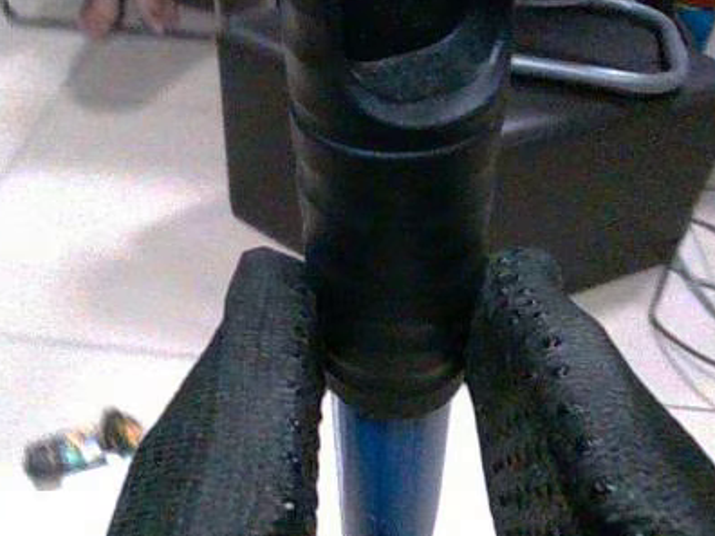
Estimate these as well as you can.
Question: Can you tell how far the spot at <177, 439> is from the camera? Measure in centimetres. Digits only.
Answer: 6.4

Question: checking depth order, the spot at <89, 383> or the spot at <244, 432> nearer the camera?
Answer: spot at <244, 432>

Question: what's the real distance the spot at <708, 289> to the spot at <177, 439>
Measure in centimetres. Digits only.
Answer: 107.6

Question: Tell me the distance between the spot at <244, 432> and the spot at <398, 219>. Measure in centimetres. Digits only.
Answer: 2.8

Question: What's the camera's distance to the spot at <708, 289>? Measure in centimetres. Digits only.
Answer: 101.6

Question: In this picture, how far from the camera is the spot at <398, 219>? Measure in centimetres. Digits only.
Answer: 7.9

